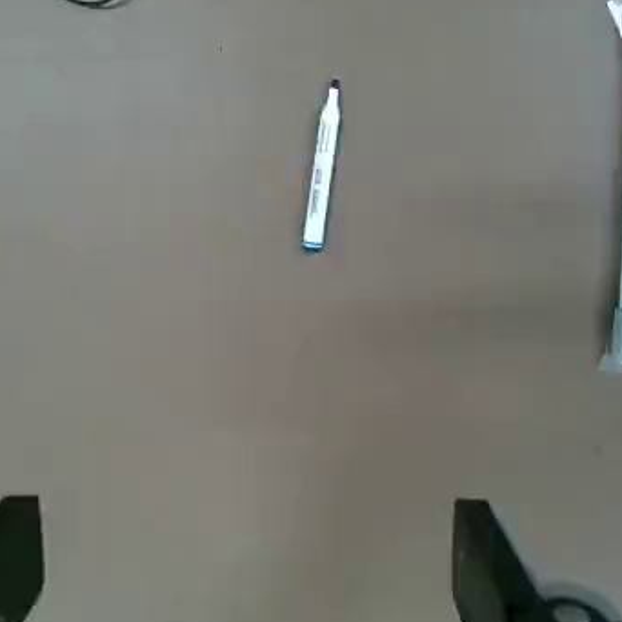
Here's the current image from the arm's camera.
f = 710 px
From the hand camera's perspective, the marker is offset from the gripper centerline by 3.4 inches up.
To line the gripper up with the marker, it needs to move 1.2 inches to the right.
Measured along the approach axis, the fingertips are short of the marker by 16.8 inches.
